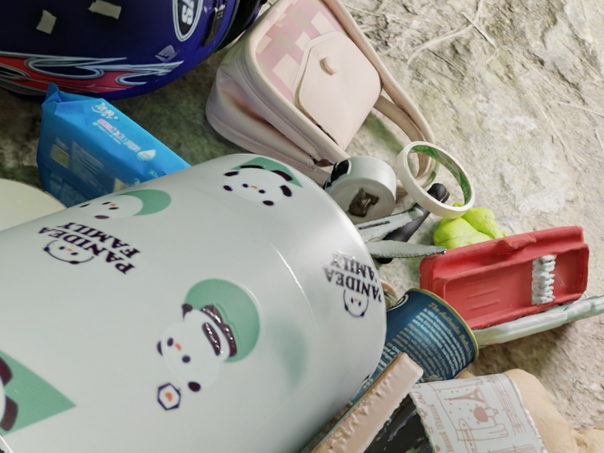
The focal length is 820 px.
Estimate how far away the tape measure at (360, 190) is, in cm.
75.7
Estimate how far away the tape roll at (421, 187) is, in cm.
79.4
